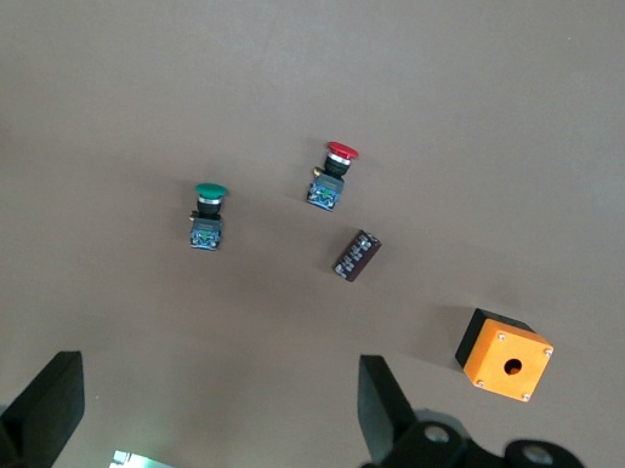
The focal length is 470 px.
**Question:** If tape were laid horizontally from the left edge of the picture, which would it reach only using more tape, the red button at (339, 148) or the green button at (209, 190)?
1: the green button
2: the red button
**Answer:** 2

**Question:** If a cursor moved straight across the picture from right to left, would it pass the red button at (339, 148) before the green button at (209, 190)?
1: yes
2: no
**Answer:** 1

